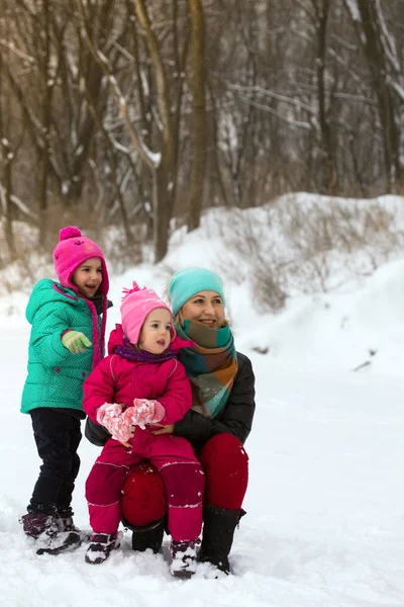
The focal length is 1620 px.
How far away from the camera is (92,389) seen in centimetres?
569

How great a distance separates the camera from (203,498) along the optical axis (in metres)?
5.77

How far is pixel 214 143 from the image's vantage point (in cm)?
3319

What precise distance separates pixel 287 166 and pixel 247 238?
55.0ft

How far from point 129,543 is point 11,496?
1.68 meters

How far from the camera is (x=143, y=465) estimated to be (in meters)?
5.80

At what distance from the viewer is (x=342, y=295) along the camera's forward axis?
1686cm

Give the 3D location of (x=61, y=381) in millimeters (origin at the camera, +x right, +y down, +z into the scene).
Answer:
(-564, 314, 6480)

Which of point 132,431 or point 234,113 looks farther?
point 234,113

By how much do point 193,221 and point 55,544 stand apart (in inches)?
751

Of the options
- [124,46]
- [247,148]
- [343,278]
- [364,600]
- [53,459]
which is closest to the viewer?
[364,600]

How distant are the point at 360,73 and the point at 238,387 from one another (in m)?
30.6

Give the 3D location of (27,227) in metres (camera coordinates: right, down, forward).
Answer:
(-3.25, -1.42, 30.22)

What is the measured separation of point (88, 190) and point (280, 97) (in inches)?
405

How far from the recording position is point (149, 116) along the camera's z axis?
32.2 meters

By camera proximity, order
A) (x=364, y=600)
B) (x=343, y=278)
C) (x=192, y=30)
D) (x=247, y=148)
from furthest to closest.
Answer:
(x=247, y=148) > (x=192, y=30) > (x=343, y=278) > (x=364, y=600)

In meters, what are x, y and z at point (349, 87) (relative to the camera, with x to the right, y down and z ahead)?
(3.55, -5.17, 38.78)

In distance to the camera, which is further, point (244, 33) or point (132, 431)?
point (244, 33)

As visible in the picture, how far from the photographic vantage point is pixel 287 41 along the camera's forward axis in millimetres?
39469

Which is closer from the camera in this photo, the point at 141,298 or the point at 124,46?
the point at 141,298

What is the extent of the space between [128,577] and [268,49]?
3180 centimetres

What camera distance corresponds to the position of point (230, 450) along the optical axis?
5770 mm

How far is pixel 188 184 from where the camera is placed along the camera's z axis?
3787 centimetres
